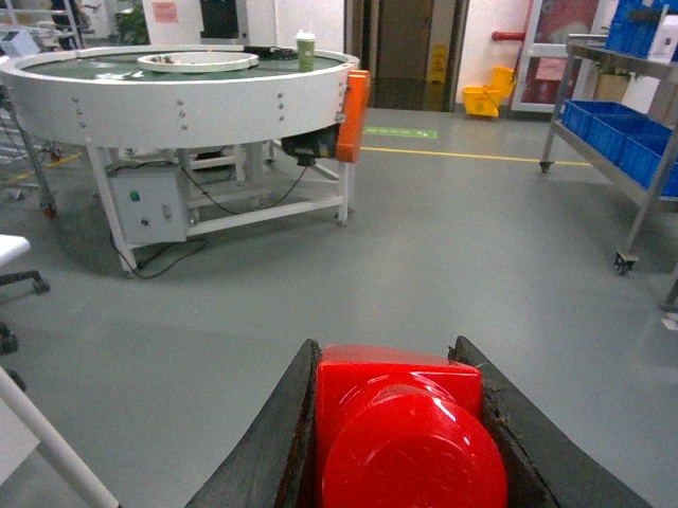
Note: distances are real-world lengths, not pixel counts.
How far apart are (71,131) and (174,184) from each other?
404mm

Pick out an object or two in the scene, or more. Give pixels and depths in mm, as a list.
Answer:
- red block (403, 424): 63 mm

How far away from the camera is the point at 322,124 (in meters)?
1.936

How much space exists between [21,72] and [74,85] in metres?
0.322

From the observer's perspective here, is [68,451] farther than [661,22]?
No

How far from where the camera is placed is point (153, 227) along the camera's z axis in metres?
1.847

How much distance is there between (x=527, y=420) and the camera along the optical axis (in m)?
0.072

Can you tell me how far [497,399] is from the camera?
7.7 cm

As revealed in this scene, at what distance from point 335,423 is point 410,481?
1.8cm

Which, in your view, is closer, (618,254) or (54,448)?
(54,448)

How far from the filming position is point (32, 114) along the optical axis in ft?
5.477

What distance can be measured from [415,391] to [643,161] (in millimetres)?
2433

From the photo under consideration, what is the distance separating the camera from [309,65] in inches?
76.83

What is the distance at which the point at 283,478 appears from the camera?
61 mm

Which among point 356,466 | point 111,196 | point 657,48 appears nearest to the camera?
point 356,466

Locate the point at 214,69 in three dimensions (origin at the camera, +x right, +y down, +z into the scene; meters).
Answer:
(-0.627, -0.944, 2.041)

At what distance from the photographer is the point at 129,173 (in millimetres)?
1739

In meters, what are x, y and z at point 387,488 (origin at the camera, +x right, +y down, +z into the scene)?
(0.006, 0.033, 0.062)
